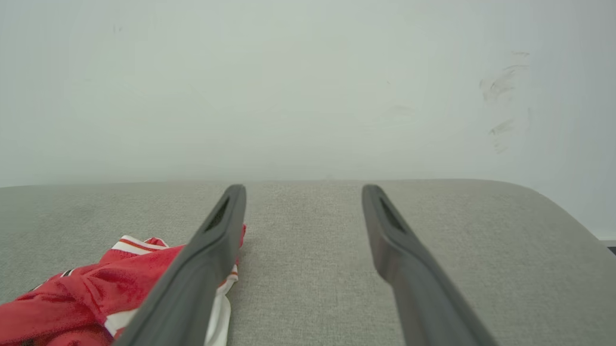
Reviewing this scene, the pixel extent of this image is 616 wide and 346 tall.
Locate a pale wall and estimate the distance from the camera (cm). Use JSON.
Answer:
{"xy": [301, 71], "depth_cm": 56.6}

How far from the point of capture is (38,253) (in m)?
0.337

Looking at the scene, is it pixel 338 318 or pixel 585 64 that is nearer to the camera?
pixel 338 318

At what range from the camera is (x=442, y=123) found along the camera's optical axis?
599 millimetres

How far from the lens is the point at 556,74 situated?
541 mm

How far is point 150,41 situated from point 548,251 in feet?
2.331

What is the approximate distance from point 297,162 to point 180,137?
0.879 ft

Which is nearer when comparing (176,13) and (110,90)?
(176,13)

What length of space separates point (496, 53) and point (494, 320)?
481 mm

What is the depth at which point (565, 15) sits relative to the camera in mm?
495

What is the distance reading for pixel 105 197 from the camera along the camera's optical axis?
46.1 centimetres

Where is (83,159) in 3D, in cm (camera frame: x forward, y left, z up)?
(69.0, 55.7, 3.5)

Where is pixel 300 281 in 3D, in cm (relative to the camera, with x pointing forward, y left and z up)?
(28.7, 0.7, -10.8)

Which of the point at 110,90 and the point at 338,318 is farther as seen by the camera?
the point at 110,90

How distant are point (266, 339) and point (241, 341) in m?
0.021

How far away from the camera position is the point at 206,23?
534 mm

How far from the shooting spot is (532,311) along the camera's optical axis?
25.8 cm

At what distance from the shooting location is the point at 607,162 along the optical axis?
0.616 meters
